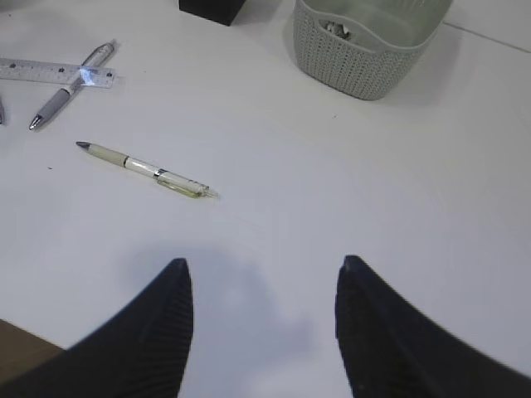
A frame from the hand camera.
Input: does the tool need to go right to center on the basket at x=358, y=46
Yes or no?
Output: yes
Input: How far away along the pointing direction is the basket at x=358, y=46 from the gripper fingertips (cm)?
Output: about 34.0 cm
